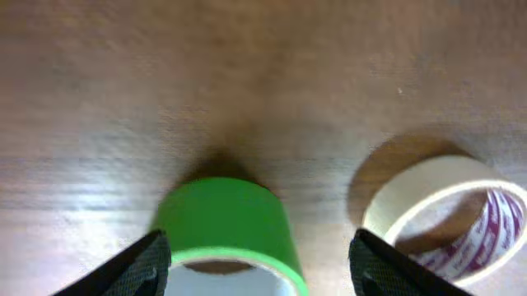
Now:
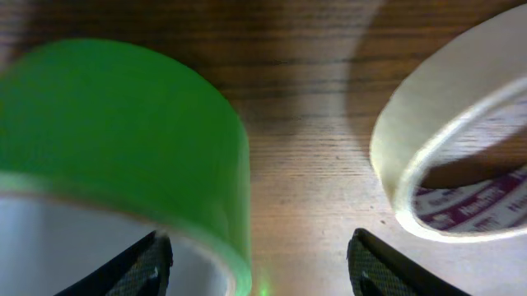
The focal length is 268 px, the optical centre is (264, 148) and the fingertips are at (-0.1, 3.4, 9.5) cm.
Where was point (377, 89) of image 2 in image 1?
[363, 197]
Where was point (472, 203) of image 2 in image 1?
[431, 263]
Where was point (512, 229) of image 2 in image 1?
[457, 279]
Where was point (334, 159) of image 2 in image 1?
[342, 236]
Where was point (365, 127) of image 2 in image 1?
[357, 217]
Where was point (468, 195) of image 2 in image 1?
[427, 258]
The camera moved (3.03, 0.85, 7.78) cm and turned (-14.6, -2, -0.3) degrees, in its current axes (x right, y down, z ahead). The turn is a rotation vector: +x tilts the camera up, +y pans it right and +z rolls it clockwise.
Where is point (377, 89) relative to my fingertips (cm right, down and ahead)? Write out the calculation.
Same point in image 1: (363, 197)
Lens distortion: small
Without the rotation = (363, 197) rotated by (14.6, 2, 0.3) degrees = (372, 129)
Disparity in y = 129 - 89 = 40 px
Pixels from centre = 129 - 148 = -19 px
Depth = (focal length × move down - pixels from centre × move ahead) / disparity = (268 × 0.85 - (-19) × 7.78) / 40 = (227.8 - (-147.82)) / 40 = 375.62 / 40 = 9.4 cm
Right of the camera = (x - centre x) × depth / focal length = (377 - 264) × 9.4 / 268 = 4.0 cm
Down from the camera = (y - centre y) × depth / focal length = (89 - 148) × 9.4 / 268 = -2.1 cm
From the fingertips = (right, down, depth) - fingertips = (4.0, -2.1, 9.4) - (-0.1, 3.4, 9.5) = (4.1, -5.5, -0.1) cm
Would the fingertips close on that exact spot? no
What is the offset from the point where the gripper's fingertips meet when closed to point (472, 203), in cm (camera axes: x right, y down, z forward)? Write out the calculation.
Same point in image 1: (431, 263)
Lens distortion: small
Without the rotation = (431, 263) rotated by (14.6, 2, 0.3) degrees = (431, 191)
Disparity in x = 431 - 472 = -41 px
Pixels from centre = 431 - 264 = 167 px
Depth = (focal length × move right - pixels from centre × move ahead) / disparity = (268 × 3.03 - 167 × 7.78) / (-41) = (812.04 - 1299.26) / (-41) = -487.22 / (-41) = 11.9 cm
Right of the camera ≈ 9.4 cm
Down from the camera ≈ 2.5 cm
From the fingertips = (right, down, depth) - fingertips = (9.4, 2.5, 11.9) - (-0.1, 3.4, 9.5) = (9.5, -0.9, 2.4) cm
Would the fingertips close on that exact spot? no
